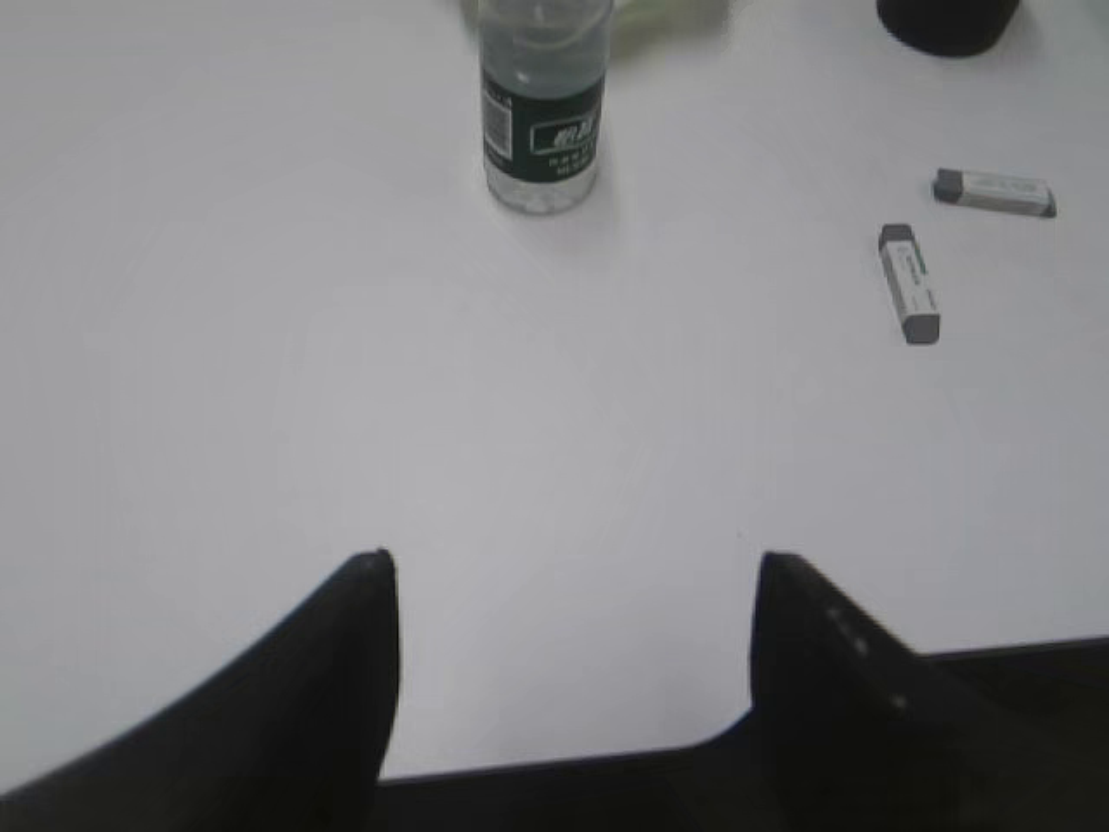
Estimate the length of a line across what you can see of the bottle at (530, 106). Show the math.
Physical size ≈ 5.5 cm
Opposite edges: (482, 106), (600, 106)
Size in the image = 600 - 482 = 118 px
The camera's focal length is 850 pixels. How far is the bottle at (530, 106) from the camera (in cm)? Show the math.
Depth = focal length × physical size / size in the image = 850 × 5.5 / 118 = 39.6 cm
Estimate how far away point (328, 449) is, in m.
0.375
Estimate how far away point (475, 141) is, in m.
0.470
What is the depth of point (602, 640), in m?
0.337
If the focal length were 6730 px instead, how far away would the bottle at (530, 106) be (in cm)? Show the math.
Depth = focal length × physical size / size in the image = 6730 × 5.5 / 118 = 313.7 cm
